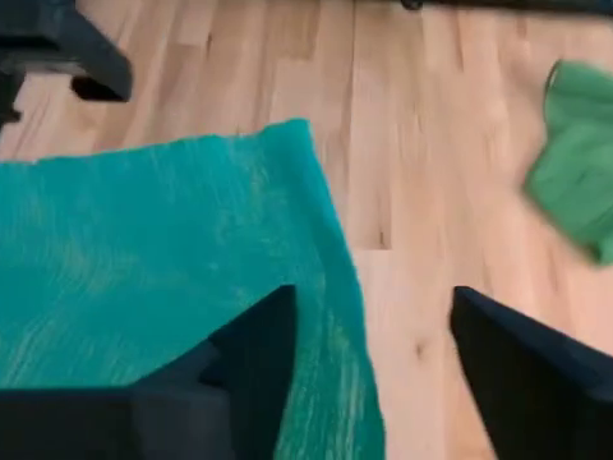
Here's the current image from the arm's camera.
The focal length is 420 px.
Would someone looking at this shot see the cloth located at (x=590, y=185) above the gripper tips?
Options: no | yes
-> yes
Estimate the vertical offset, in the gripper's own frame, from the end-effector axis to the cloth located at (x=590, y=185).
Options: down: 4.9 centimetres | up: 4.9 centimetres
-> down: 4.9 centimetres
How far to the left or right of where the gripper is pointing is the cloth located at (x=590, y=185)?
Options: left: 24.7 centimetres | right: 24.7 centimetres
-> right: 24.7 centimetres
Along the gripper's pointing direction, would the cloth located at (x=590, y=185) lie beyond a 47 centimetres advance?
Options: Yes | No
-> No
